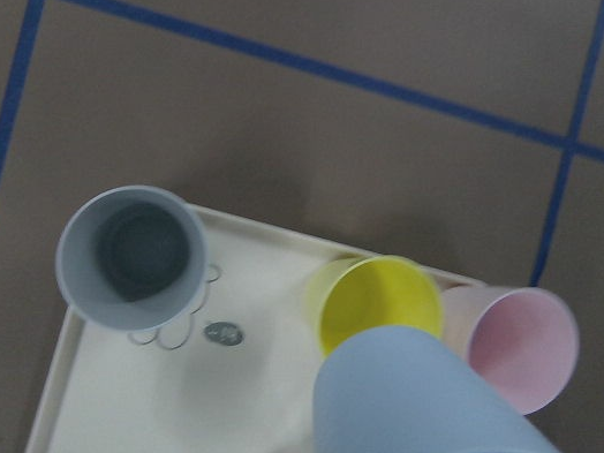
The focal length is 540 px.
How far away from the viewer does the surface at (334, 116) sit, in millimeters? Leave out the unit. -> 424
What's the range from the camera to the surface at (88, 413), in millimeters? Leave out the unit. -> 373
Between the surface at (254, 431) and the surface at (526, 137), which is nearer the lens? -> surface at (254, 431)
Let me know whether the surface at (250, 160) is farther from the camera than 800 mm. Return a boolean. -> false
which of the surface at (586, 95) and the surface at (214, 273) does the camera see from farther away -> surface at (586, 95)
